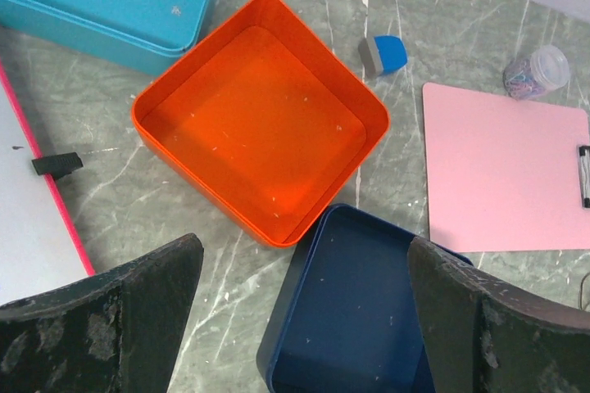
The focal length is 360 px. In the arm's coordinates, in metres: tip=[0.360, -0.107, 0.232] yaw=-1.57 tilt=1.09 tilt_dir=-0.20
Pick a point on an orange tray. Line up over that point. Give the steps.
Orange tray: at (259, 123)
Spot straight below the gripper: (235, 249)
Error right in the image ≈ 0.017 m
Error up in the image ≈ 0.134 m
Image right, in the arm's axes = (cos(yaw), sin(yaw)) = (cos(-1.57), sin(-1.57)) = (0.001, -1.000)
Image up, in the arm's axes = (-sin(yaw), cos(yaw)) = (1.000, 0.001)
Move = error right · image right + error up · image up = 0.017 · (0.001, -1.000) + 0.134 · (1.000, 0.001) = (0.134, -0.017) m
New position = tip + move = (0.360, -0.107) + (0.134, -0.017) = (0.494, -0.124) m
Length of the move = √(0.134² + (-0.017)²) = 0.135 m
Already lined up (within 0.02 m)? 0.135 ≥ 0.02, so no
